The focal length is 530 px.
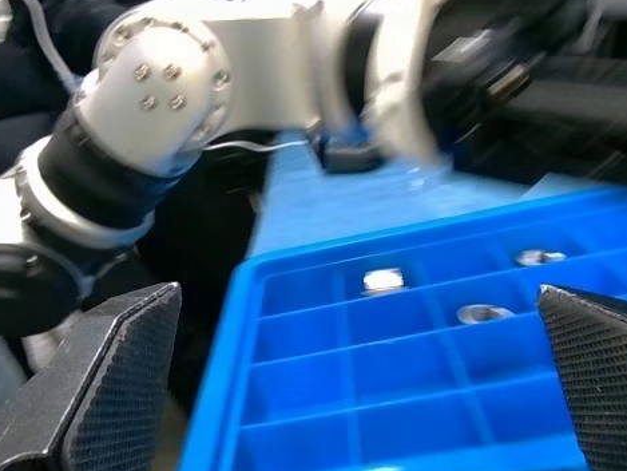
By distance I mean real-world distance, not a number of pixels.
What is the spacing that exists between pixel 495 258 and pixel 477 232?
0.075 feet

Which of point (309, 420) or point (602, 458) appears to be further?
point (309, 420)

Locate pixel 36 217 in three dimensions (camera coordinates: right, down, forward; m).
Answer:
(-0.126, -0.008, 0.234)

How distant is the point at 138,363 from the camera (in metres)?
0.077

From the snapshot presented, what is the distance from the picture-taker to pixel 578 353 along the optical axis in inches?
3.57

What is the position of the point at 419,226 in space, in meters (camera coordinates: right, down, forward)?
(0.077, -0.005, 0.383)

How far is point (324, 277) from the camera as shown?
0.376m

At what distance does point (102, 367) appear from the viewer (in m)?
0.067

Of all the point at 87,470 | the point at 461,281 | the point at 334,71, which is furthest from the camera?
the point at 461,281

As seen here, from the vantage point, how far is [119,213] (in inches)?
9.19

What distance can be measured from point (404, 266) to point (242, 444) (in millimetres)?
189

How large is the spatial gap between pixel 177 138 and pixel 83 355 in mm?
148

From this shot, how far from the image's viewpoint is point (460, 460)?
18.4 centimetres

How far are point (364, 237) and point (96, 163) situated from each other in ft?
0.690

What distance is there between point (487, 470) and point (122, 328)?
0.498ft

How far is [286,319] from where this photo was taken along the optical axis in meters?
0.333

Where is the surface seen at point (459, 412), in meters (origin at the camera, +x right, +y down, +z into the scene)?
(0.066, 0.081, 0.235)

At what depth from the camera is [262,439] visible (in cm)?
24.3

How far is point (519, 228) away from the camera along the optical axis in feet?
1.234

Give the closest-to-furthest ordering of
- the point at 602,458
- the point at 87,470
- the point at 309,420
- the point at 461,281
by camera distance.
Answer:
the point at 87,470 → the point at 602,458 → the point at 309,420 → the point at 461,281

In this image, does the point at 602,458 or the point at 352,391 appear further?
the point at 352,391

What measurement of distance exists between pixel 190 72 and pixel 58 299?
0.135 metres
